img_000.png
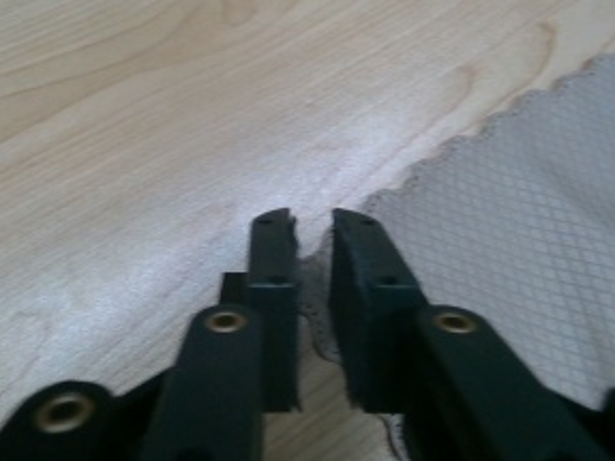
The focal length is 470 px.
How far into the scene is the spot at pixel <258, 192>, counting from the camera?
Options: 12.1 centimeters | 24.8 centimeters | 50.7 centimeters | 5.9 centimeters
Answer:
12.1 centimeters
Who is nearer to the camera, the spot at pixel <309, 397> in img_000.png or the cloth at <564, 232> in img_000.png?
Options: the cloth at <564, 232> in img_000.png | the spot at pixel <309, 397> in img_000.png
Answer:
the spot at pixel <309, 397> in img_000.png
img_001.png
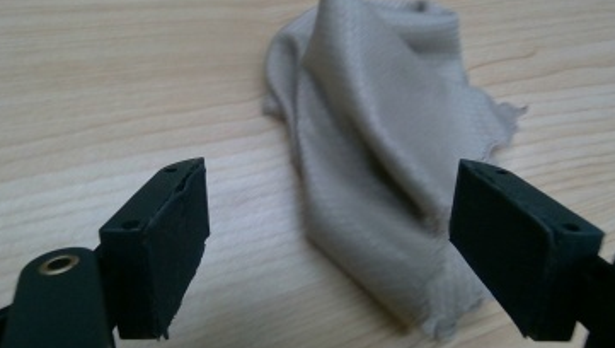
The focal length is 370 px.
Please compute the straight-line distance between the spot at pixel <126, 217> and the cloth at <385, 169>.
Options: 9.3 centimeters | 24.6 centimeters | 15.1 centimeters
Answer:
9.3 centimeters
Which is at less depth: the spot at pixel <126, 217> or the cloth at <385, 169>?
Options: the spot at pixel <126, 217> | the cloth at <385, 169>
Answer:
the spot at pixel <126, 217>
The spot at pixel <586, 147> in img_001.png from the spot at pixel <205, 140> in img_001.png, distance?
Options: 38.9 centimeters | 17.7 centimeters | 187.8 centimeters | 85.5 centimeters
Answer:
17.7 centimeters
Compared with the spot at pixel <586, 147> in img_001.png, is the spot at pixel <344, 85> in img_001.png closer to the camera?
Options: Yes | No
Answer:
Yes
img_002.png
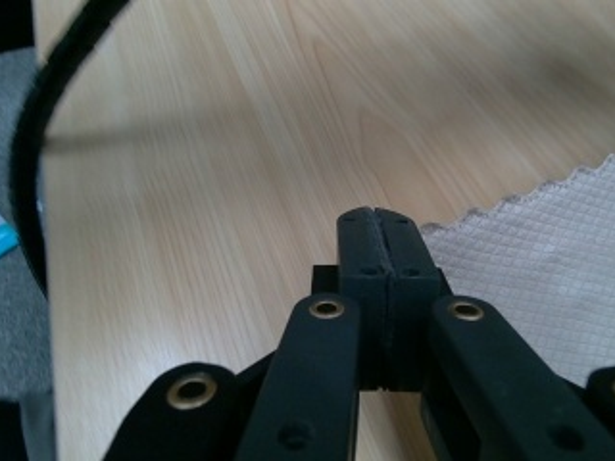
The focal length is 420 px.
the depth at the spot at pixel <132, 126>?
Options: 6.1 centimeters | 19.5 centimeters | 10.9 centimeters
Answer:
19.5 centimeters
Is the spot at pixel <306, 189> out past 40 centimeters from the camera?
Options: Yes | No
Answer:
No
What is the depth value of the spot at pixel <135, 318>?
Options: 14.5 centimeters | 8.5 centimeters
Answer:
14.5 centimeters
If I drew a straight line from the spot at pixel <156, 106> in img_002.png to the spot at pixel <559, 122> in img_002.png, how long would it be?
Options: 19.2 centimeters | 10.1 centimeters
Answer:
19.2 centimeters
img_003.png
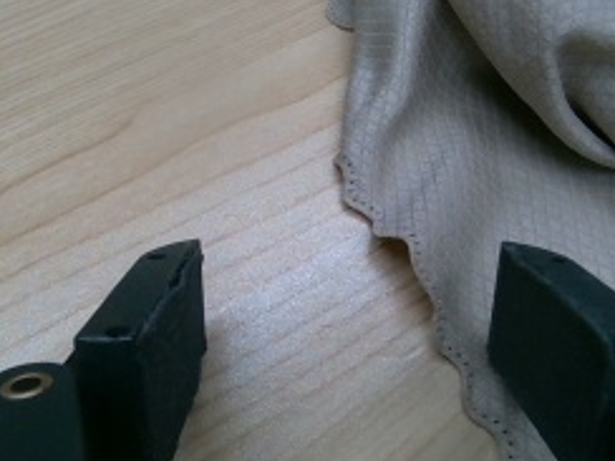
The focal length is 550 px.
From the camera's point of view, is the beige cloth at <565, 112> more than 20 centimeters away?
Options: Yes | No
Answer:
No
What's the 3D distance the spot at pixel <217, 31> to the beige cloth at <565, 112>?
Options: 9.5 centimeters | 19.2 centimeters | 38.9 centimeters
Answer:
9.5 centimeters
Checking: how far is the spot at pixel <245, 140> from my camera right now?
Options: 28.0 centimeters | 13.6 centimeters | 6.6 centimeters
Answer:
13.6 centimeters
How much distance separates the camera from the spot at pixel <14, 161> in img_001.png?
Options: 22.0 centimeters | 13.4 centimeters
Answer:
13.4 centimeters
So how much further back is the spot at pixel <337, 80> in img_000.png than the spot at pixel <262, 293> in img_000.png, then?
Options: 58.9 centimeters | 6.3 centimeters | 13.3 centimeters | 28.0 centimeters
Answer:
6.3 centimeters
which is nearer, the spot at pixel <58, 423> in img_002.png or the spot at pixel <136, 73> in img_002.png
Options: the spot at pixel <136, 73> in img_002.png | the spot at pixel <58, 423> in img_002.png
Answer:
the spot at pixel <58, 423> in img_002.png
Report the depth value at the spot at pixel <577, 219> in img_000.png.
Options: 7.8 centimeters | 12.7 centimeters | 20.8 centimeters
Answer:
12.7 centimeters
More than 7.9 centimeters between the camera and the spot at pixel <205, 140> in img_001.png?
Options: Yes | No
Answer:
Yes
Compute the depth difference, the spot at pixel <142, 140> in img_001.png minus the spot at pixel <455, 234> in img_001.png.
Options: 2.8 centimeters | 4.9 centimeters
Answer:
4.9 centimeters
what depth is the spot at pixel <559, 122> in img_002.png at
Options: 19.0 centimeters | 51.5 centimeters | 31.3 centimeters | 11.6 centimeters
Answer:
19.0 centimeters
